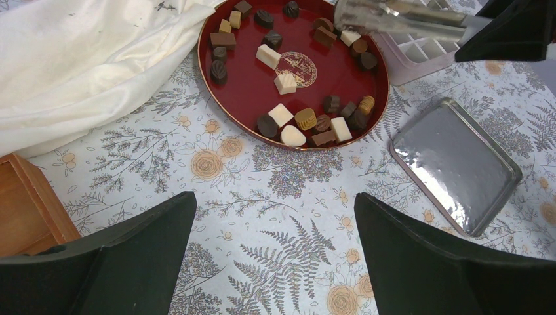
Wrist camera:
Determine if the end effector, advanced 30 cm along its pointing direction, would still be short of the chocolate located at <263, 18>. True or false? True
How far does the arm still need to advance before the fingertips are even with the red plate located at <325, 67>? ~33.4 cm
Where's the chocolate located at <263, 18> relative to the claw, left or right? Left
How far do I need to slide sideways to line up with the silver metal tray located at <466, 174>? 30.3 cm right
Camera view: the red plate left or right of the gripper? Right
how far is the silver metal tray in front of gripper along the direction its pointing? ~19.2 cm
